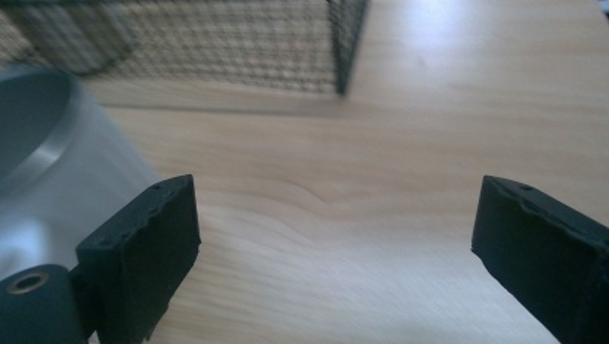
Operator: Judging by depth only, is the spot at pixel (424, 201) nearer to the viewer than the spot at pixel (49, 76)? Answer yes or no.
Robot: no
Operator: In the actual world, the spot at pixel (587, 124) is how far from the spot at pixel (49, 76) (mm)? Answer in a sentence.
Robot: The distance separating the spot at pixel (587, 124) and the spot at pixel (49, 76) is roughly 291 mm.
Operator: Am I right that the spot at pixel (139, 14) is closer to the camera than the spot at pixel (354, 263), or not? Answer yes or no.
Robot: no
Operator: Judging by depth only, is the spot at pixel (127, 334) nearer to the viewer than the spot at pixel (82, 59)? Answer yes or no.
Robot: yes
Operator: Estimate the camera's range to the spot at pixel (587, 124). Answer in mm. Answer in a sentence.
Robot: In this image, the depth of the spot at pixel (587, 124) is roughly 197 mm.
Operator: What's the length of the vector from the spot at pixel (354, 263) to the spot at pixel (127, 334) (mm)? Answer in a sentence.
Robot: The Euclidean distance from the spot at pixel (354, 263) to the spot at pixel (127, 334) measures 130 mm.
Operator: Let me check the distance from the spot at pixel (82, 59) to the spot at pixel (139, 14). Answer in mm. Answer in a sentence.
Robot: From the spot at pixel (82, 59) to the spot at pixel (139, 14) it is 116 mm.
